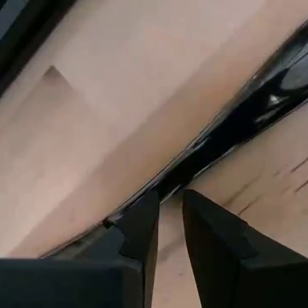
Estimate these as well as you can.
Seen from the camera, the knife @ column 273, row 81 lies at a depth of 91 millimetres.
From where the picture was taken, point column 220, row 264 is about 68 millimetres away.
The straight-line distance between point column 111, row 178 and the knife @ column 273, row 81 is 68 millimetres.
Point column 142, row 43 sits 100 millimetres from the camera.
From the viewpoint of this photo, point column 79, row 228 is 119 millimetres away.
From the viewpoint of this photo, point column 27, row 90 is 113 millimetres away.
From the viewpoint of this photo, point column 111, row 178 is 112 millimetres away.
In this image, the depth of point column 179, row 133 is roughly 103 millimetres.
